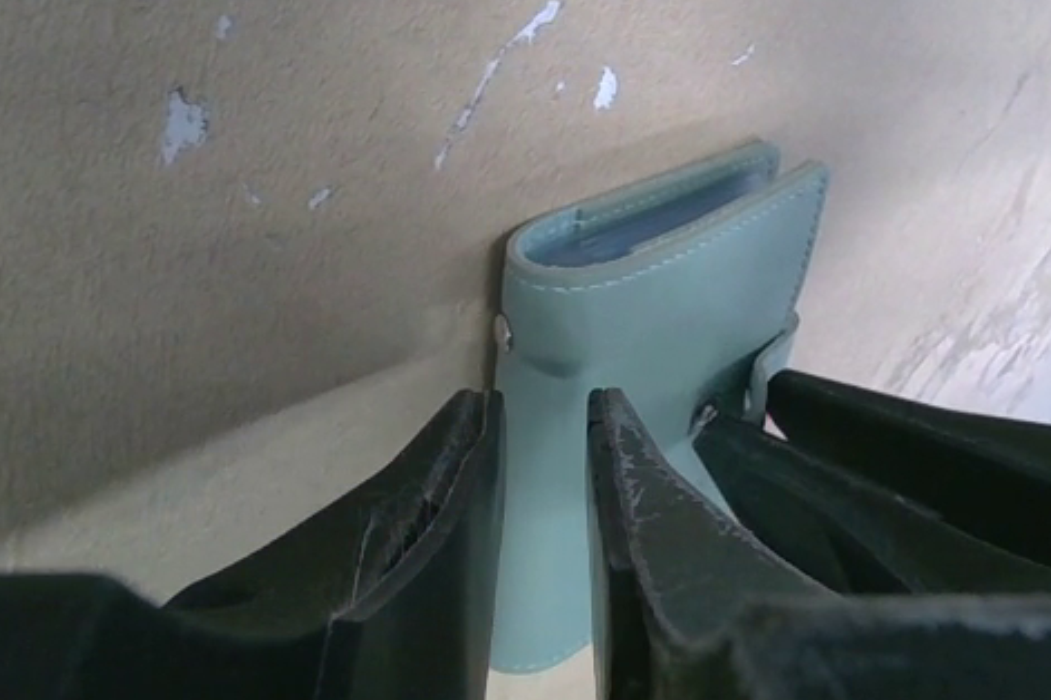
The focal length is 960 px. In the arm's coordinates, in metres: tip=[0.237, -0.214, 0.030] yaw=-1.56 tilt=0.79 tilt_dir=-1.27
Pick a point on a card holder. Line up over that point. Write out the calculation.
Card holder: at (654, 273)
Spot straight below the gripper: (452, 337)
Offset right in the image ≈ 0.027 m
Offset up in the image ≈ 0.011 m
Image right, in the arm's axes = (cos(yaw), sin(yaw)) = (cos(-1.56), sin(-1.56)) = (0.011, -1.000)
Image up, in the arm's axes = (-sin(yaw), cos(yaw)) = (1.000, 0.011)
Move = offset right × image right + offset up × image up = 0.027 × (0.011, -1.000) + 0.011 × (1.000, 0.011) = (0.011, -0.027) m
Goal = tip + move = (0.237, -0.214) + (0.011, -0.027) = (0.248, -0.241) m
Length of the move = √(0.011² + (-0.027)²) = 0.029 m
Lined up already (within 0.02 m)? 0.029 ≥ 0.02, so no
